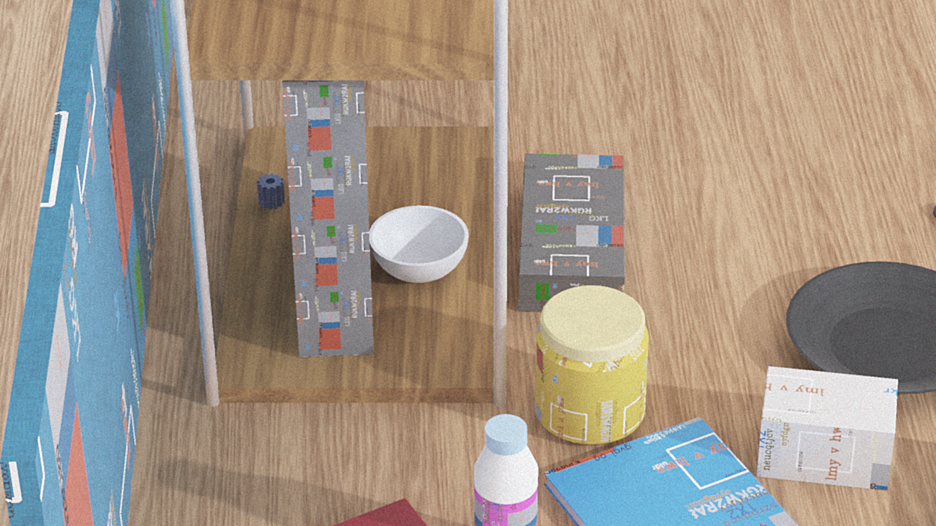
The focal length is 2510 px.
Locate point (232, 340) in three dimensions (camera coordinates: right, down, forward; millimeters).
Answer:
(-192, 63, 2051)

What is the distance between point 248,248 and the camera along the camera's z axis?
2.15 metres

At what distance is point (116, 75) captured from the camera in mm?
1919

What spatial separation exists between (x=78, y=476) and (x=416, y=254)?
57.3cm

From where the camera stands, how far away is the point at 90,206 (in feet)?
5.67

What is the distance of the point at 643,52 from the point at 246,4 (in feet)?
2.10

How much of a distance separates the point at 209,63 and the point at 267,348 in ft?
1.03

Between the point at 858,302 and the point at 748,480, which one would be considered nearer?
the point at 748,480

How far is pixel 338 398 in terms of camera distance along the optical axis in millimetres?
2010

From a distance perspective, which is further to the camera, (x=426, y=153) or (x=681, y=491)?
(x=426, y=153)

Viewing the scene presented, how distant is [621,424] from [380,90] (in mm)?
542

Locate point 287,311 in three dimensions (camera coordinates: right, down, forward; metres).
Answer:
(-0.150, 0.040, 2.080)

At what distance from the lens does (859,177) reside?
7.394ft

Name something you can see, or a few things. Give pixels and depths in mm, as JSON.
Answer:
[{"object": "box", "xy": [570, 226], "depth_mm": 2129}, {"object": "bowl", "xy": [418, 242], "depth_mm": 2141}]

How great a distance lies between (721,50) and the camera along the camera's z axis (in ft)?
7.95

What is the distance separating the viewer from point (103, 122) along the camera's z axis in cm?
182.2

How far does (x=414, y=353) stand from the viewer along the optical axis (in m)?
2.04

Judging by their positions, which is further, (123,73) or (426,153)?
(426,153)
